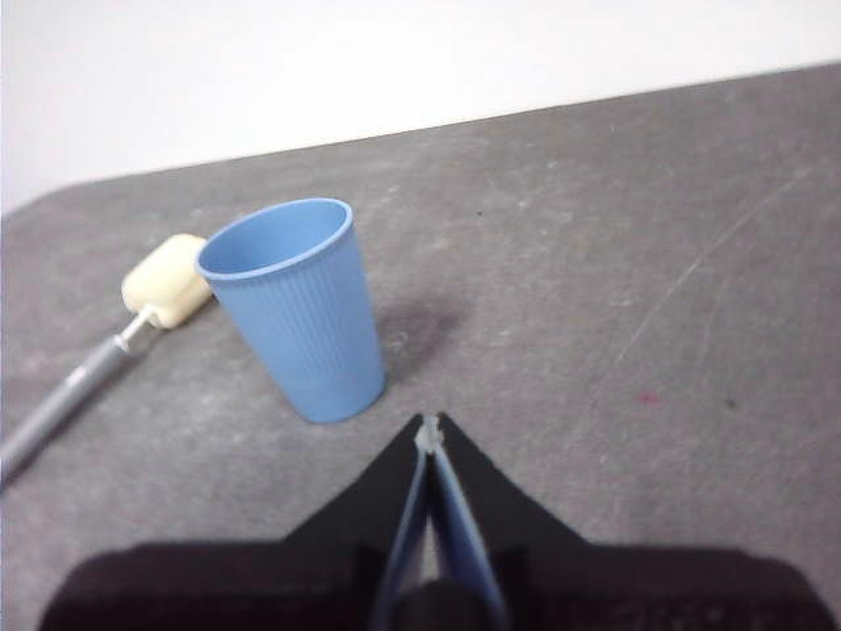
Question: How far is it, along the gripper's heading, from the fingertips to the handle at (109, 355)? (in inches) Number only.
Answer: 10.4

Question: Check whether the end effector's approach axis comes within 1.1 inches of the cup at (284, 272).
Answer: No.

Question: would 9 inches of forward travel leave the gripper short of the cup at (284, 272)
Answer: No.

Question: In the left-right direction, how far is the handle at (109, 355) from the fingers? (in inches)
Answer: 8.8 left

